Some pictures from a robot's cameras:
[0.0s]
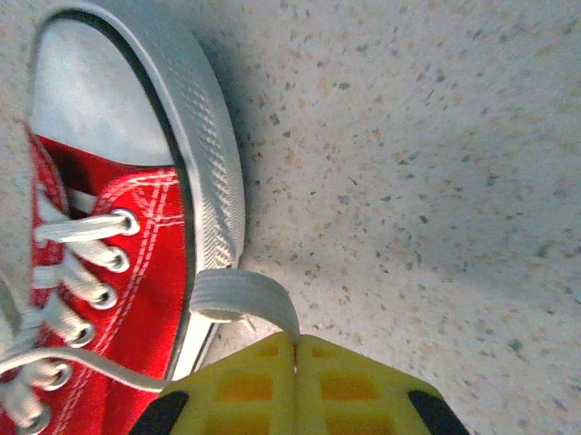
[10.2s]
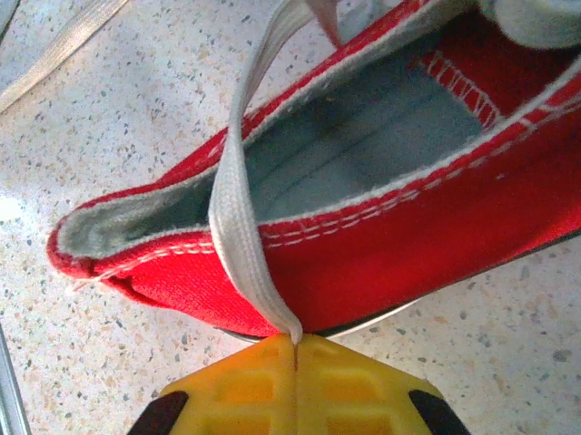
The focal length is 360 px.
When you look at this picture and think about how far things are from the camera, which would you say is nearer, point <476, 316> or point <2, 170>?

Point <476, 316>

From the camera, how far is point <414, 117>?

102 millimeters

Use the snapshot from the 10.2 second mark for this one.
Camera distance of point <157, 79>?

167 millimeters

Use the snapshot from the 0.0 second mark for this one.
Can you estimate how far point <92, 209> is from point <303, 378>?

95 millimeters

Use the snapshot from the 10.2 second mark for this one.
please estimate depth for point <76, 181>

175 millimeters

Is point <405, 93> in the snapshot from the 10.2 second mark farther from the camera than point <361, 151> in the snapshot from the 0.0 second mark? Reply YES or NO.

NO

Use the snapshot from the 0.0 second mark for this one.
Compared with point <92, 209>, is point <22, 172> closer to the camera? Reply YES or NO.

NO

